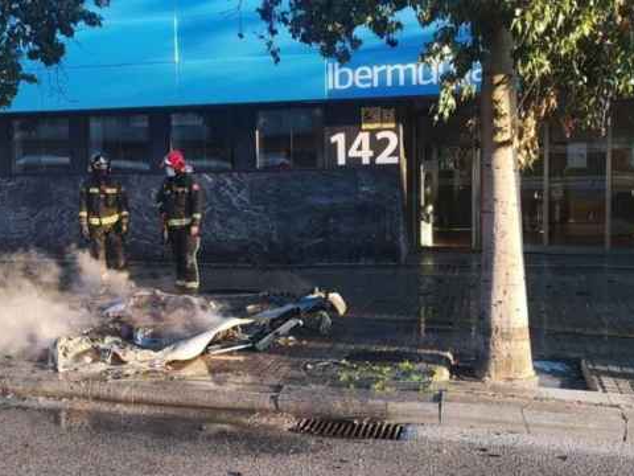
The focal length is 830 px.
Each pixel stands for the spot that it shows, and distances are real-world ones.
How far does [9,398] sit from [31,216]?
8579mm

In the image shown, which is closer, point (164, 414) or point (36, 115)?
point (164, 414)

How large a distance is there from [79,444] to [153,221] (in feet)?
29.6

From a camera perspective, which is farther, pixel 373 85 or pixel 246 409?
pixel 373 85

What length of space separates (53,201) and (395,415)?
398 inches

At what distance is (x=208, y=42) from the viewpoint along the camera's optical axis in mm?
13396

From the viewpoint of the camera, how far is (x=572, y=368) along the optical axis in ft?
23.9

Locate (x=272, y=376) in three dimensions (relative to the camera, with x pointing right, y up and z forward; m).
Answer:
(-0.37, -1.15, 6.94)

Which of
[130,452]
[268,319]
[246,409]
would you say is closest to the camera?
[130,452]

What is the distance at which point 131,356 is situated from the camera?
714 centimetres

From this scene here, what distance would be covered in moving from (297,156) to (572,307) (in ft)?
18.2

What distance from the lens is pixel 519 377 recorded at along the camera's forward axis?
657 centimetres

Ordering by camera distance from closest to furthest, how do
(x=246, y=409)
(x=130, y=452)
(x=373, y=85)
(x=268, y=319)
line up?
(x=130, y=452), (x=246, y=409), (x=268, y=319), (x=373, y=85)

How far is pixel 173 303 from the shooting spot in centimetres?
864

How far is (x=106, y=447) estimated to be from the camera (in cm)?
551

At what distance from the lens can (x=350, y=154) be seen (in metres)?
13.6

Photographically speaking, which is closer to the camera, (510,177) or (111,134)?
(510,177)

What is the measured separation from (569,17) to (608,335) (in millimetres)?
3962

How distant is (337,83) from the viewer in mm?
12993

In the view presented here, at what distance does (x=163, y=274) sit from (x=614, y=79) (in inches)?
335

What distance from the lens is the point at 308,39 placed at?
25.7 ft

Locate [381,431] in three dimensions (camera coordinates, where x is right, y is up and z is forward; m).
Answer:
(0.45, -1.37, 5.90)

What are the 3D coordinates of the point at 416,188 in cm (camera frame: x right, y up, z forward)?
(184, 92, 1545)
